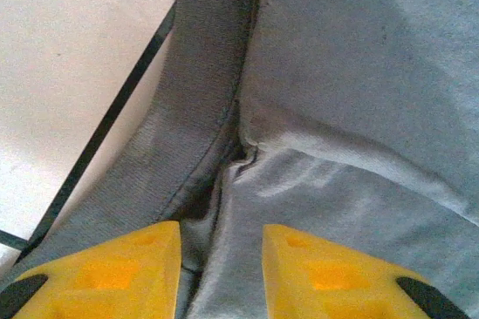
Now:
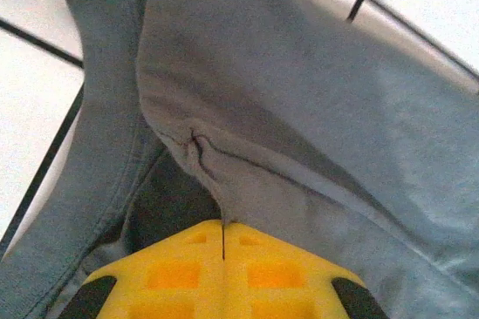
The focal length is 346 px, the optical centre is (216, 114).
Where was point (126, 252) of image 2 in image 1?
[212, 230]
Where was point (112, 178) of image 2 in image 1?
[203, 133]
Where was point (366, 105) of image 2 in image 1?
out of view
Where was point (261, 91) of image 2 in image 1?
[392, 39]
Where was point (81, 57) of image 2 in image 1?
out of view
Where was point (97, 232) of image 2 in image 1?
[177, 202]
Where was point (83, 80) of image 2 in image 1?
out of view
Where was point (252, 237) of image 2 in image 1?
on the gripper
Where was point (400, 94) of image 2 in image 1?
out of view
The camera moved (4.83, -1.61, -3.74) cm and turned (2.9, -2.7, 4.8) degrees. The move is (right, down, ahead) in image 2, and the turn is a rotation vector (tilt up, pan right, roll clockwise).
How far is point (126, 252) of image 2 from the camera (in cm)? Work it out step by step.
In image 1: (212, 230)
Lens distortion: small
With the camera's turn undone = (212, 230) rotated by (-2.9, 2.7, -4.8) degrees = (239, 249)
Shift in x = 239 - 126 = 113 px
Pixels from centre = 239 - 216 = 23 px
Depth = (focal length · move right - pixels from centre · move ahead) / shift = (346 · 4.83 - 23 · (-3.74)) / 113 = (1671.18 - (-86.02)) / 113 = 1757.2 / 113 = 15.6 cm
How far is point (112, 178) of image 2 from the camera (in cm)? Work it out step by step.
In image 1: (203, 133)
Lens distortion: small
With the camera's turn undone = (203, 133) rotated by (-2.9, 2.7, -4.8) degrees = (222, 151)
Shift in x = 222 - 112 = 110 px
Pixels from centre = 222 - 216 = 6 px
Depth = (focal length · move right - pixels from centre · move ahead) / shift = (346 · 4.83 - 6 · (-3.74)) / 110 = (1671.18 - (-22.44)) / 110 = 1693.62 / 110 = 15.4 cm
